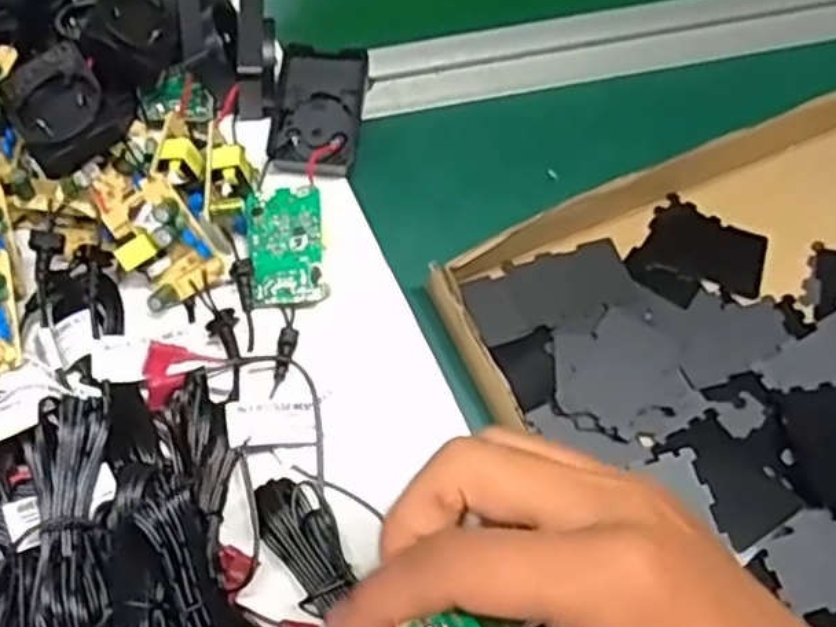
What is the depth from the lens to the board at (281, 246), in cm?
38.5
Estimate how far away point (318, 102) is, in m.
0.399
